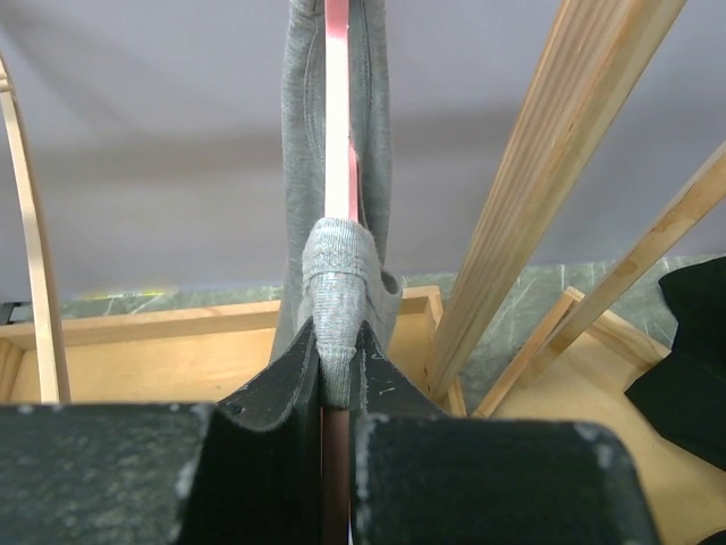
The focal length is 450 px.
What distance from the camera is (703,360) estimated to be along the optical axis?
21.01 inches

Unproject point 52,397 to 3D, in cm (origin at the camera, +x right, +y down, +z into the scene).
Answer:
(-13.3, 5.3, 18.9)

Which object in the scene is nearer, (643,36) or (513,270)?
(643,36)

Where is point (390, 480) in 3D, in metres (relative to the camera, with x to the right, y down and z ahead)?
(0.002, 0.014, 0.031)

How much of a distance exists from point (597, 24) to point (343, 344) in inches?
5.84

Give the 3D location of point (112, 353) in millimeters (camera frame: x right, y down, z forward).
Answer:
(-328, 103, 582)

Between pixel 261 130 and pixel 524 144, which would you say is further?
pixel 261 130

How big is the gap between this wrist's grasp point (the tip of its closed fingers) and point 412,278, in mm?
517

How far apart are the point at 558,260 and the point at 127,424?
28.03 inches

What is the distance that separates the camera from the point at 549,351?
1.555 feet

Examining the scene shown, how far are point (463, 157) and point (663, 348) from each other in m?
0.35

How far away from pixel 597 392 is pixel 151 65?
0.61 metres

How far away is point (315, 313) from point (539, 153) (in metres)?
0.15

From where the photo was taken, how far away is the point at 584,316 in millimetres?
404

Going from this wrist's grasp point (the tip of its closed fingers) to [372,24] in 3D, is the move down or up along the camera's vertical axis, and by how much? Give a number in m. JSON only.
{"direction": "up", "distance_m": 0.104}

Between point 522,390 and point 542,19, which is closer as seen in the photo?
point 542,19

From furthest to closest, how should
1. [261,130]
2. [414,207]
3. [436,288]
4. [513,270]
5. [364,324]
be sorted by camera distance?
1. [436,288]
2. [414,207]
3. [261,130]
4. [513,270]
5. [364,324]

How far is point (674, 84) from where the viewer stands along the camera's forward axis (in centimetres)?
42.8

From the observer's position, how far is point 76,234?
0.54 metres

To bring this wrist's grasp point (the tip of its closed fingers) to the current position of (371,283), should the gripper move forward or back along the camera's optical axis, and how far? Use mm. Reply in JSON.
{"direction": "back", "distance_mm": 26}

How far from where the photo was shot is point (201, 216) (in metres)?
0.53

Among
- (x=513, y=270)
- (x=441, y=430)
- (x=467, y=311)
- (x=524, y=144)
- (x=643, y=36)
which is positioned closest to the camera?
(x=441, y=430)

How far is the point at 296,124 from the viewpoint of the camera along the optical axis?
16.1cm

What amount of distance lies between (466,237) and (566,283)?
0.18 meters

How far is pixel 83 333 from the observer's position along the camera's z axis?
0.57 m

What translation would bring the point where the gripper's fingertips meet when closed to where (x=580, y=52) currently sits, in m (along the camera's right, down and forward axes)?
(0.091, -0.104, 0.021)

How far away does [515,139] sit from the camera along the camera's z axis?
235 millimetres
